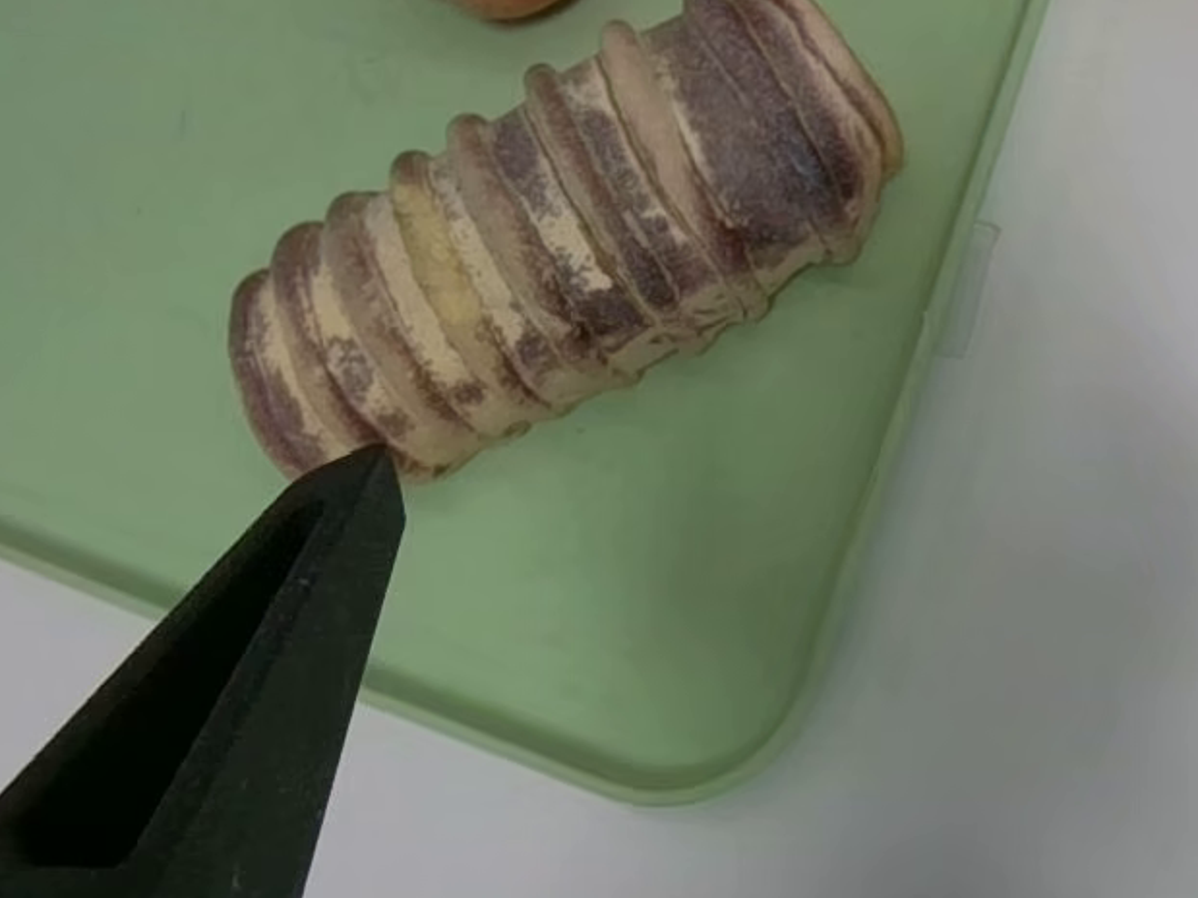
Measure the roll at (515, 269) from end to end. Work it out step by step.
Actual size ≈ 14.9 cm
Edges: (249, 426), (863, 65)
Apparent size = √((863 - 249)² + (426 - 65)²) = 712 px
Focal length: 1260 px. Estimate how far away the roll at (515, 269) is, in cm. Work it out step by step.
Distance from the camera = focal length · actual size / apparent size = 1260 · 14.9 / 712 = 26.4 cm
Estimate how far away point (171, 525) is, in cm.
31.1
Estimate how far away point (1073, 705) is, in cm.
24.6
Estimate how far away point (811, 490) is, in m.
0.268
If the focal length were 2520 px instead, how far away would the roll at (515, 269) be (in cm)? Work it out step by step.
Distance from the camera = focal length · actual size / apparent size = 2520 · 14.9 / 712 = 52.7 cm
